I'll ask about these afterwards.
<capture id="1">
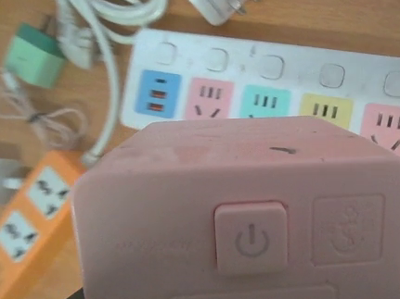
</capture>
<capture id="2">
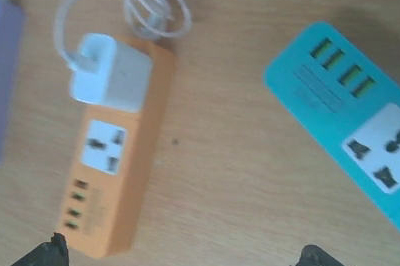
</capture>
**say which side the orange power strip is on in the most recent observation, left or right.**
Left.

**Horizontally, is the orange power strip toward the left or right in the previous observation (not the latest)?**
Left.

